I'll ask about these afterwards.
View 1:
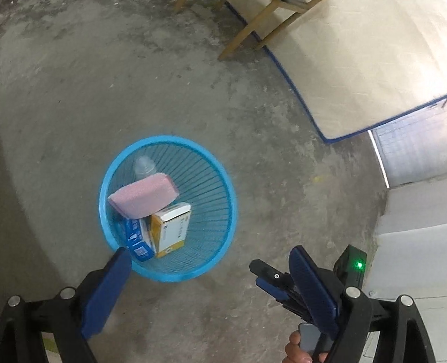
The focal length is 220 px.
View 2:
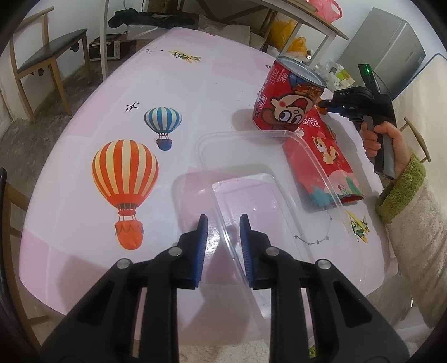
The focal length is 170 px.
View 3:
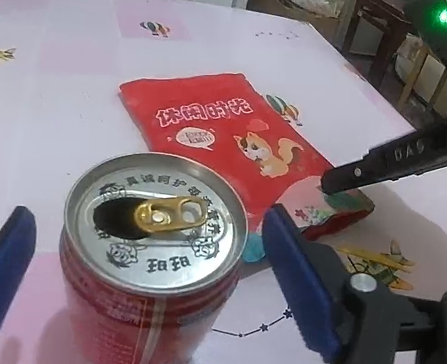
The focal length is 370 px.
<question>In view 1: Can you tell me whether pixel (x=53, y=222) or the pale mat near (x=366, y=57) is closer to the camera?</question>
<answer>pixel (x=53, y=222)</answer>
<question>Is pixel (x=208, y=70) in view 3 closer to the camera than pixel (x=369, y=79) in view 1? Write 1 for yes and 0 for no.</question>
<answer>1</answer>
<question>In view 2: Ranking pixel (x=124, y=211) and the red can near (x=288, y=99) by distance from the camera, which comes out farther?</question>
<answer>the red can near (x=288, y=99)</answer>
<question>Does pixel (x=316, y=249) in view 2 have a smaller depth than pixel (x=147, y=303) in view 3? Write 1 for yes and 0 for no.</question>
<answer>0</answer>
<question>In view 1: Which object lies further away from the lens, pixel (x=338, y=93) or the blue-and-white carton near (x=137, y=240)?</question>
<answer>pixel (x=338, y=93)</answer>
